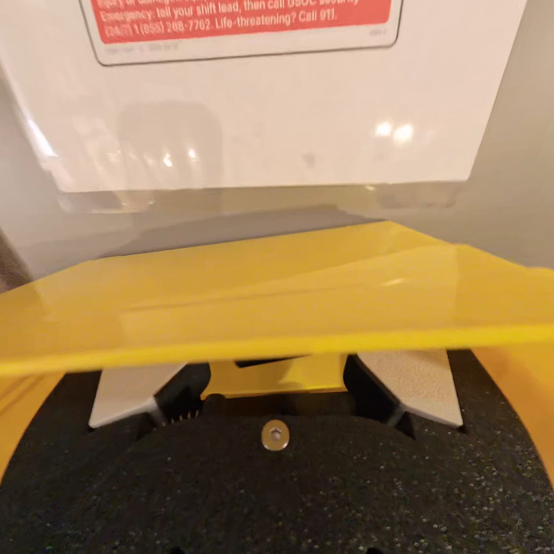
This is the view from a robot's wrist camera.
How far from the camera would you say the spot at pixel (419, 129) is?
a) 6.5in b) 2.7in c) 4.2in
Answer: c
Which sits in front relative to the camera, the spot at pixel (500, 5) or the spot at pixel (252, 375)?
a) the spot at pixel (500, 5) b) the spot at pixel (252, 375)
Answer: a
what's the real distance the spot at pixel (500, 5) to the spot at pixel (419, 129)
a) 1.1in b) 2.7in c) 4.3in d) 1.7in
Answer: d
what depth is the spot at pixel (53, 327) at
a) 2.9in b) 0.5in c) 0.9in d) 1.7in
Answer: a
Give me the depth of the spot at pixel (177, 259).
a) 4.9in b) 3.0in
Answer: a
